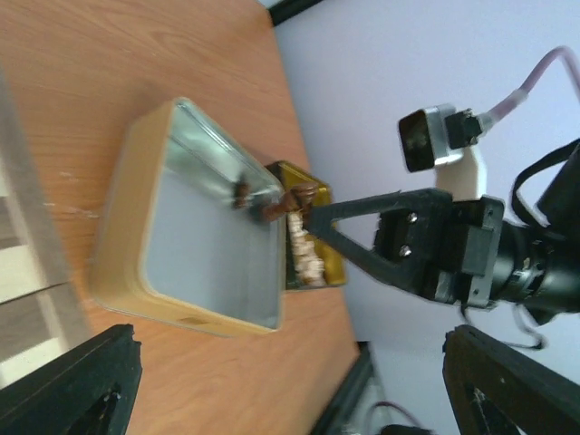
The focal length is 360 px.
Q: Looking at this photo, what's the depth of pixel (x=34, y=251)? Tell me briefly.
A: 207 mm or so.
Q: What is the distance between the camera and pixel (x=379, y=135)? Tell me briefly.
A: 702 mm from the camera.
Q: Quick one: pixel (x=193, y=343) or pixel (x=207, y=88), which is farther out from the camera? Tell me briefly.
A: Pixel (x=207, y=88) is the more distant one.
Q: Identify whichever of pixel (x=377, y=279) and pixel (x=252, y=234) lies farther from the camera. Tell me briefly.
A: Pixel (x=252, y=234) is farther.
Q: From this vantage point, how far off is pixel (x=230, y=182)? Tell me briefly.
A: Estimated at 443 mm.
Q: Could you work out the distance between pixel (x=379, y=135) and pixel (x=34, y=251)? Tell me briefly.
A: My estimate is 624 mm.
